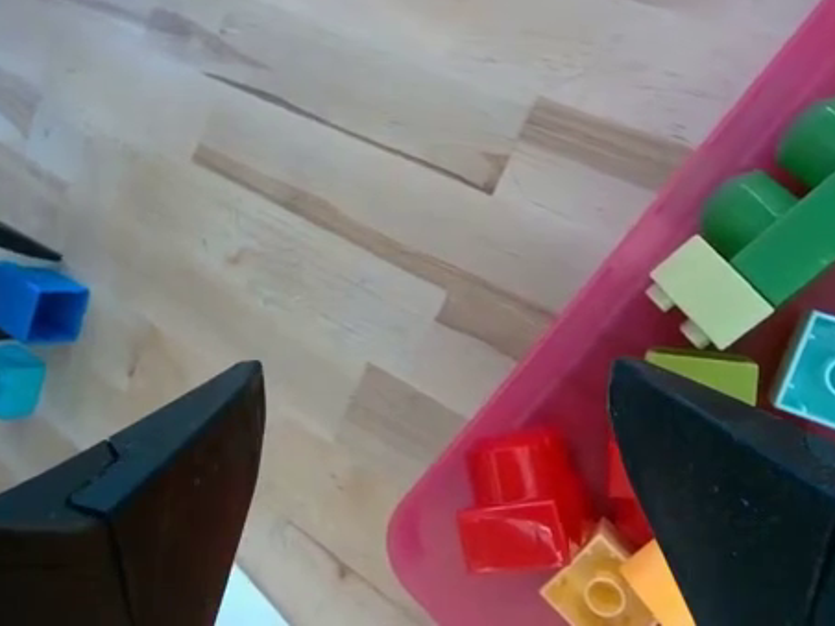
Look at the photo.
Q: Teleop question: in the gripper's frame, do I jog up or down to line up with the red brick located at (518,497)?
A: Down
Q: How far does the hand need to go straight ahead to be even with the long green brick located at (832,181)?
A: Roughly 0.077 meters
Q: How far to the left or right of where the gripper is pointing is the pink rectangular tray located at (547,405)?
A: Right 0.049 meters
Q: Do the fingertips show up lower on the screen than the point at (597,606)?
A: No
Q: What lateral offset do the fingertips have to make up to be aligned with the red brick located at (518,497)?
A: Right 0.027 meters
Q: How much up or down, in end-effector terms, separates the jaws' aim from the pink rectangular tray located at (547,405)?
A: Down 0.068 meters
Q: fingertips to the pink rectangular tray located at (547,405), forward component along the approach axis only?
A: Roughly 0.109 meters
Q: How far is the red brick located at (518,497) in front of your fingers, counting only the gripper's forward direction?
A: Roughly 0.056 meters
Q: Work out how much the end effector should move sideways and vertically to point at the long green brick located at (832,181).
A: Right 0.116 meters and up 0.025 meters
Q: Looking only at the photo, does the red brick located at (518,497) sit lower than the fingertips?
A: Yes
